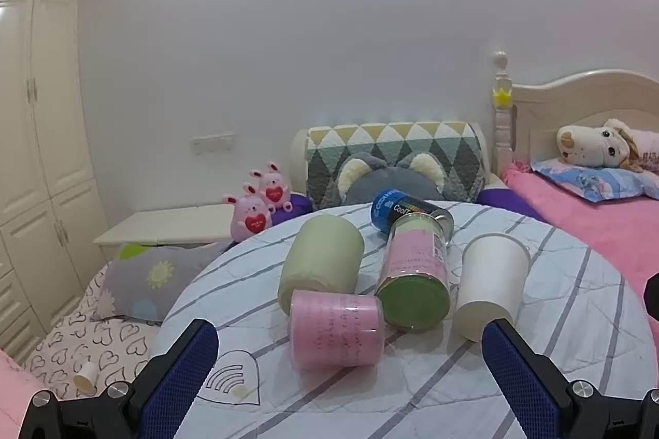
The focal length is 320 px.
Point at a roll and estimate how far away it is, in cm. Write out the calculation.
Location: (335, 329)
Edge pixels: (289, 330), (384, 330)
Apparent size = 384 - 289 = 95 px
Physical size: about 6.7 cm
Distance from the camera = focal length * physical size / apparent size = 320 * 6.7 / 95 = 22.6 cm
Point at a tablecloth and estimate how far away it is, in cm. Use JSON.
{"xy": [382, 433], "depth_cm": 17.7}
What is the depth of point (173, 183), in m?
1.471
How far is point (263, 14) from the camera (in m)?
1.096
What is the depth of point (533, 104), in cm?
110.5
